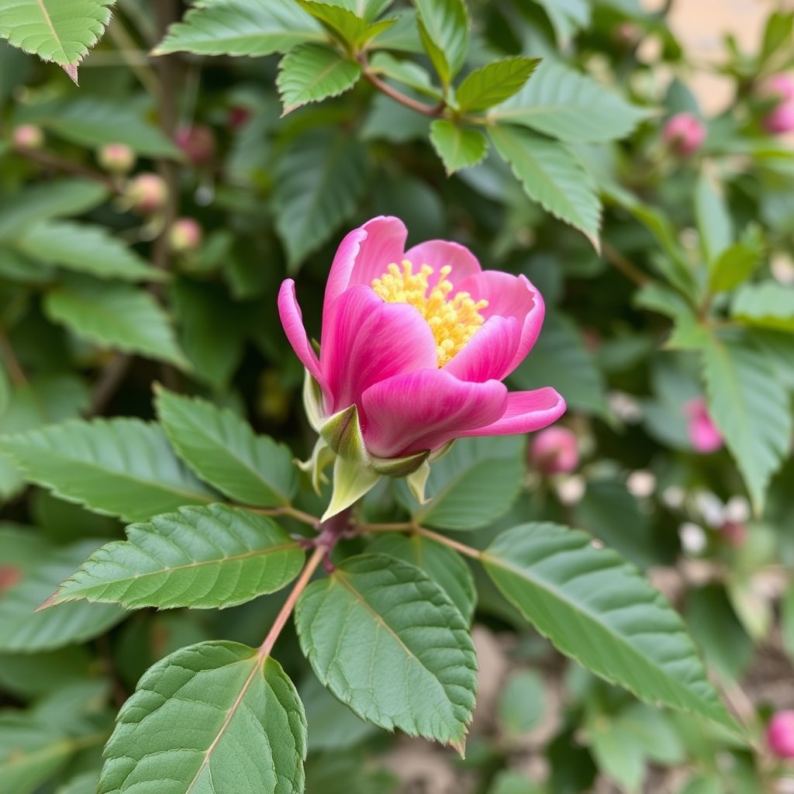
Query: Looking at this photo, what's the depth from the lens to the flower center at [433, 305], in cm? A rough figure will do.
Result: Its depth is about 24 cm.
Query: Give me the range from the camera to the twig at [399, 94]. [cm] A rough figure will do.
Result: That's 28 cm.
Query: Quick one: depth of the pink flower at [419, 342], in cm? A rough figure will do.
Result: I'd say 22 cm.
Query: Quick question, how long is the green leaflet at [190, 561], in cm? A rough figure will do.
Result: Somewhere around 5 cm.
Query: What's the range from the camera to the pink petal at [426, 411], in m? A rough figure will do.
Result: It's about 0.21 m away.
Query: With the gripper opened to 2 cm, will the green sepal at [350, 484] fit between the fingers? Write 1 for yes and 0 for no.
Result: 1
